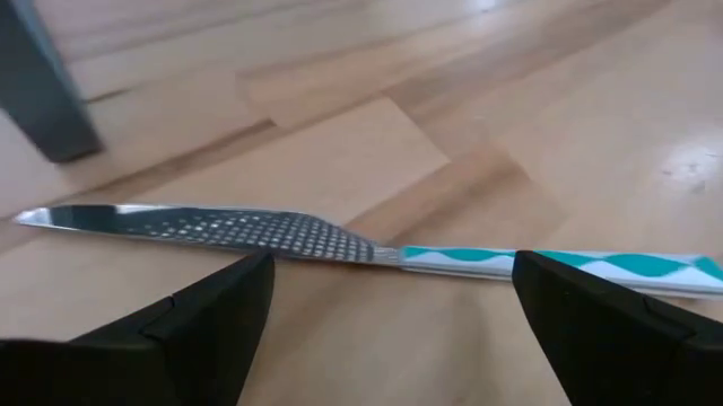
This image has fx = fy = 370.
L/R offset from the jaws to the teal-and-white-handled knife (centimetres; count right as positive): -3.4
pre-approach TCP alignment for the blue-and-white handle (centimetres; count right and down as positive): (10.0, 1.2)
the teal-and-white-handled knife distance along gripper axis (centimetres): 1.1
